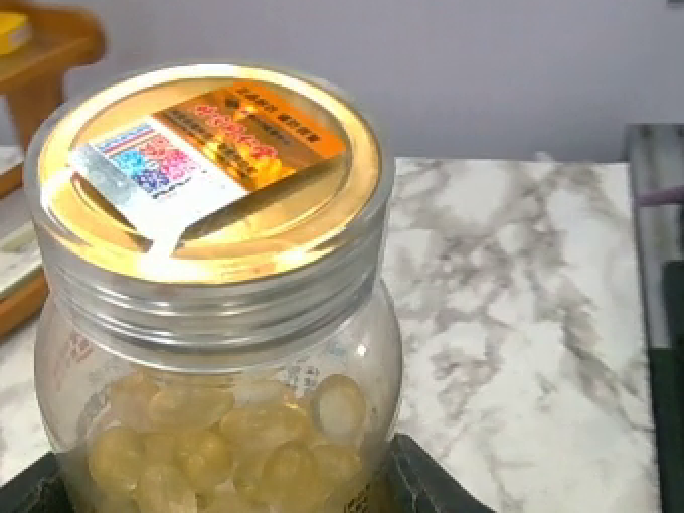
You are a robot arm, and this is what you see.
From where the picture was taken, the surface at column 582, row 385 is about 49.4 centimeters away.
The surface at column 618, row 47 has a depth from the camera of 71.2 centimeters.
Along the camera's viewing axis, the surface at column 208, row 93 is 9.0 centimeters out.
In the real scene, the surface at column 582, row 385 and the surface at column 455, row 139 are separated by 34.5 centimeters, point to point.
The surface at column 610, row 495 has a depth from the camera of 42.4 centimeters.
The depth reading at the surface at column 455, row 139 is 78.0 centimeters.
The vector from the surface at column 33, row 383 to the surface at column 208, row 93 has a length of 48.6 centimeters.
